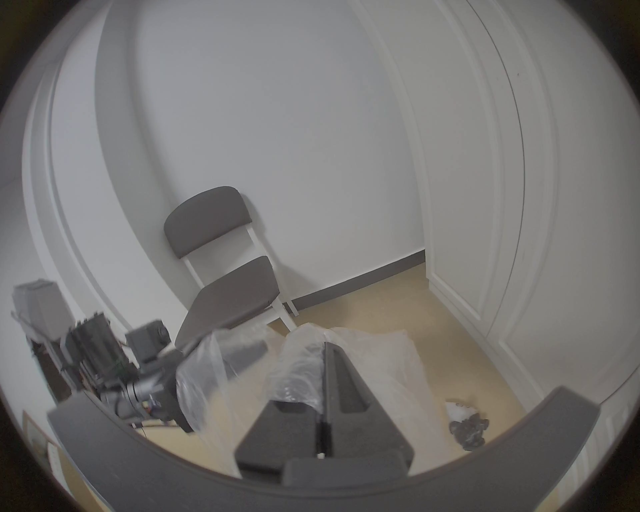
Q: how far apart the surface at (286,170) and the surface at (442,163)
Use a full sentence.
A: The distance separating the surface at (286,170) and the surface at (442,163) is roughly 22.9 in.
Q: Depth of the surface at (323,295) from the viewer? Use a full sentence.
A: The distance from the camera to the surface at (323,295) comes out to 39.1 in.
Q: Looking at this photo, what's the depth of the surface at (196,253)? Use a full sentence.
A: From the look of it, the surface at (196,253) is 30.6 in from the camera.
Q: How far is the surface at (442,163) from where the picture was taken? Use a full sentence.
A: The surface at (442,163) has a depth from the camera of 15.2 in.
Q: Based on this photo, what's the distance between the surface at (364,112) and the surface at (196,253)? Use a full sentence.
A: A straight line from the surface at (364,112) to the surface at (196,253) would be 41.2 in long.
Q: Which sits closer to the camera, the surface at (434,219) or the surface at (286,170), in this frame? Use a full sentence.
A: From the camera's viewpoint, the closer of the surface at (434,219) and the surface at (286,170) is the surface at (434,219).
